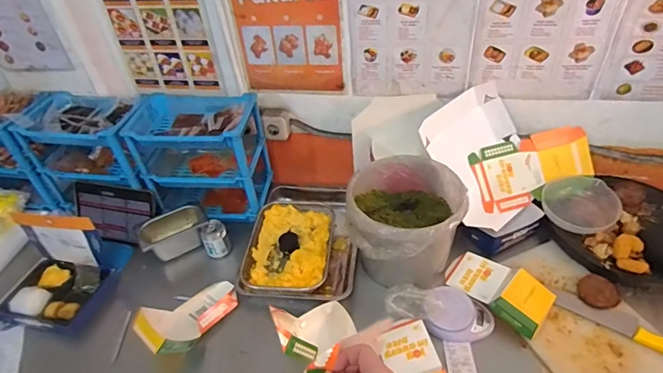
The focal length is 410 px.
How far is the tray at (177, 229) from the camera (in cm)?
112.3
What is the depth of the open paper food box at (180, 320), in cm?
93.3
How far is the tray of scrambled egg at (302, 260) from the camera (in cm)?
108.6
